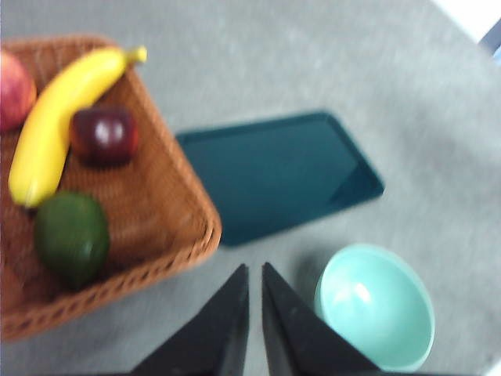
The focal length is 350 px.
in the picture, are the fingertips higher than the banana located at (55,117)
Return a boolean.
False.
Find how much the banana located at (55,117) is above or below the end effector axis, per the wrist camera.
Jog 1.5 centimetres up.
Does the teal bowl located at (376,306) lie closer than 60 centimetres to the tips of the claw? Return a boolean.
true
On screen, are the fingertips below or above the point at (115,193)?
In the image, the fingertips are below the point at (115,193).
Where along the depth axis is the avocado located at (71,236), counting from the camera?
Roughly 28.1 centimetres.
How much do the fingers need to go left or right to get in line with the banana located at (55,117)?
19.2 centimetres left.
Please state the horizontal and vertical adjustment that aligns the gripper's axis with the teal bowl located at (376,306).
Shift 12.7 centimetres right and 18.2 centimetres down.
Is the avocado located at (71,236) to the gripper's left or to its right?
My answer: left.
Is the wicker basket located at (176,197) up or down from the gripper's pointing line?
Go down.
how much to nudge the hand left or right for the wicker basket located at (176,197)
It's 7.9 centimetres left.
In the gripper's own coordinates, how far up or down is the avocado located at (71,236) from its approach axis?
Move the gripper 6.3 centimetres down.
